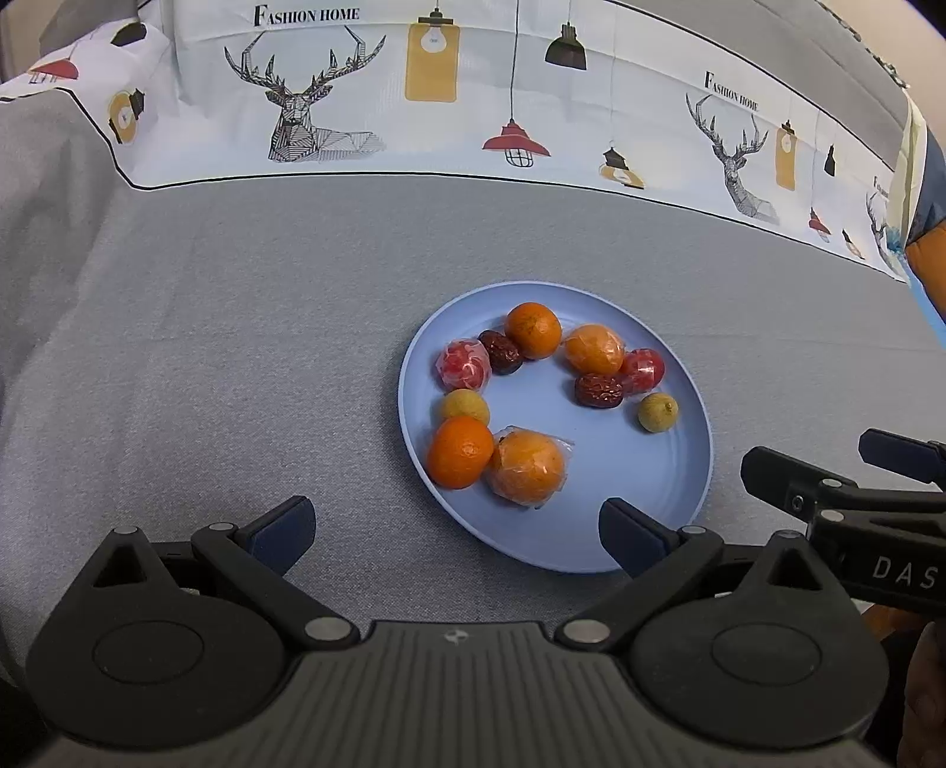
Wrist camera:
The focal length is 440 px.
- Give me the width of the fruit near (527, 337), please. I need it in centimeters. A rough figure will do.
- about 3 cm
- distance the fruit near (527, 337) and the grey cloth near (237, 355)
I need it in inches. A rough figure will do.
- about 8 in
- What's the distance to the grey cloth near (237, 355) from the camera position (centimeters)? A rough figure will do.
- about 27 cm
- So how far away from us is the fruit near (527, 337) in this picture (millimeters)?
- about 278 mm
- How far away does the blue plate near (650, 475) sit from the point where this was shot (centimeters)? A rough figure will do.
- about 26 cm
